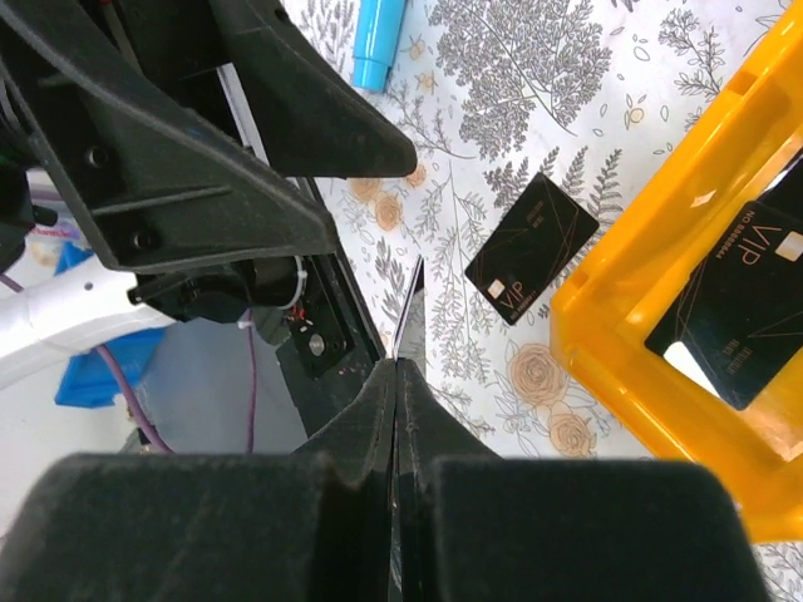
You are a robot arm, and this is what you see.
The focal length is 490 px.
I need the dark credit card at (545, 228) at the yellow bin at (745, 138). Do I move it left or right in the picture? Right.
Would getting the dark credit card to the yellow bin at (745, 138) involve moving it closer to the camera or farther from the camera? Closer.
